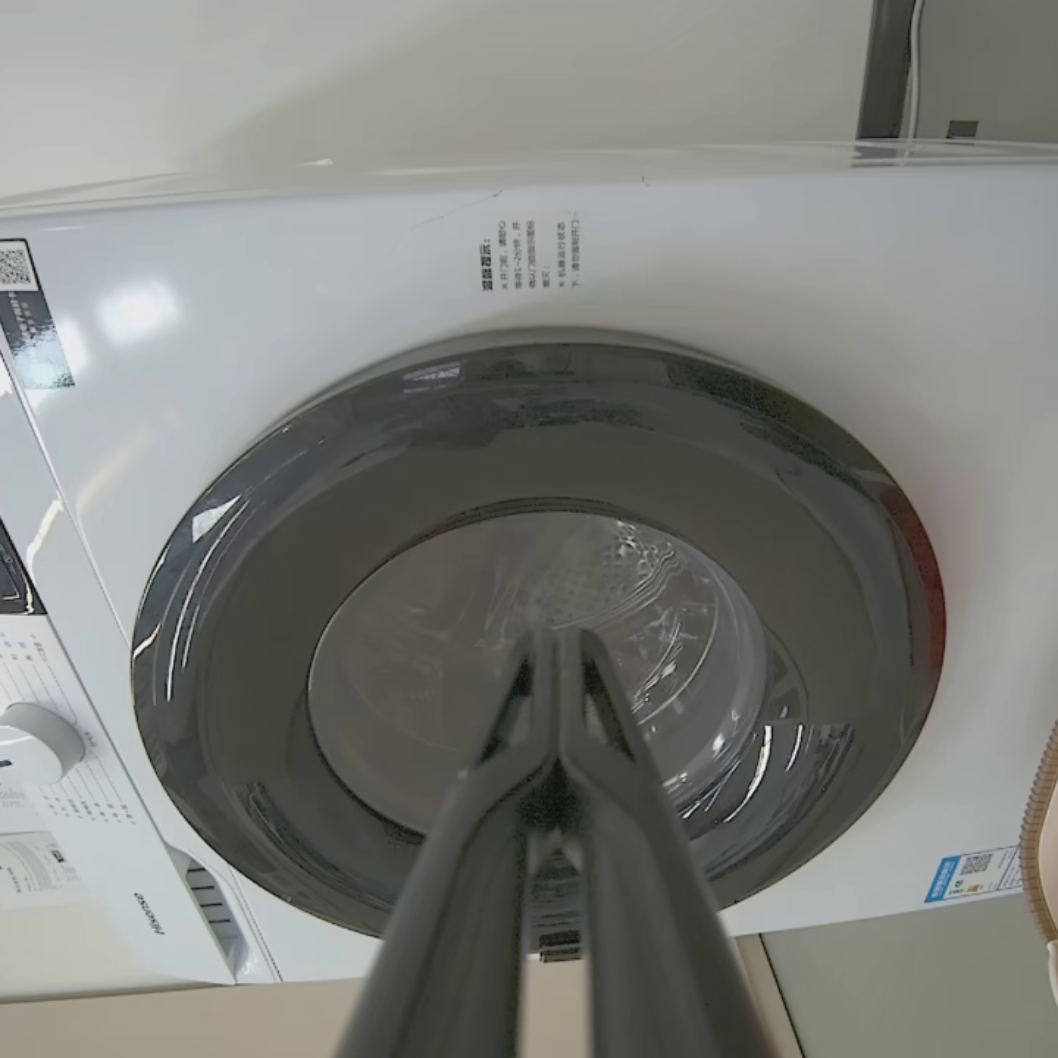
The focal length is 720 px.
Compared with 4.2 cm, is the white dial wider?
Yes.
Would a person carrying the white dial over to the white washing machine located at (782, 409) have to move it toward the right or the left side of the photo?
Right.
On screen, relative to the white washing machine located at (782, 409), is the white dial up or down?
Down.
